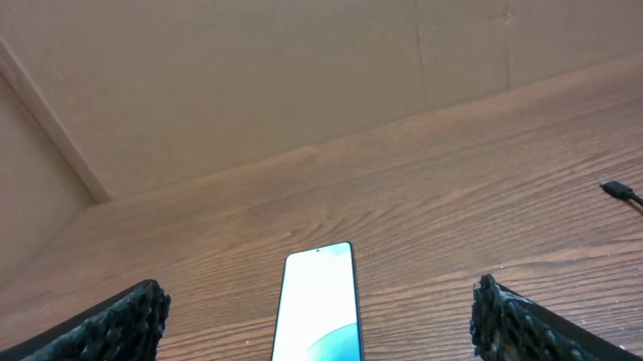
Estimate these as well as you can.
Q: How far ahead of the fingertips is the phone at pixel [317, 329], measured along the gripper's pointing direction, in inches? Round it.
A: 5 in
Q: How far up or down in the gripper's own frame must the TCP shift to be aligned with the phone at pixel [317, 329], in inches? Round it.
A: down: 6 in
